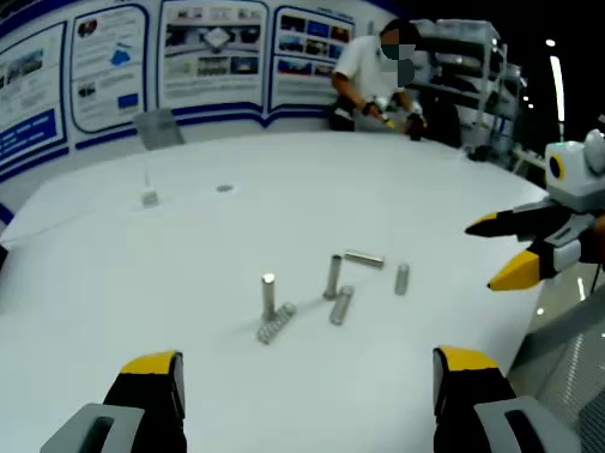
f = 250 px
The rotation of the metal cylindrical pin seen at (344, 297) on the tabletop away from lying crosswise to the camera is 67°.
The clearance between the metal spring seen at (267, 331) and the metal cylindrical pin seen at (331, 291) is 38 mm.
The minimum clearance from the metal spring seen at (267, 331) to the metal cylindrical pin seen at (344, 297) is 37 mm.
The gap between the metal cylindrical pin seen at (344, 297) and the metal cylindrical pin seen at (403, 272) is 59 mm.
